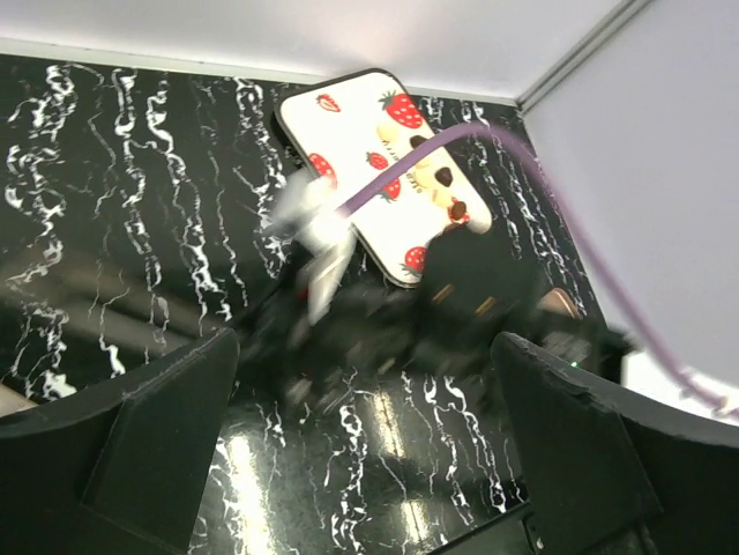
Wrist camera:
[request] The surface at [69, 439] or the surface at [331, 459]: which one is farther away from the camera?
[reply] The surface at [331, 459]
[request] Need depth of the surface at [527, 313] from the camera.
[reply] 0.228 m
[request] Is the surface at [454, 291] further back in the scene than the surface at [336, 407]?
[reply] No
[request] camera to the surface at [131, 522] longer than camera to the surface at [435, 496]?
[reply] No
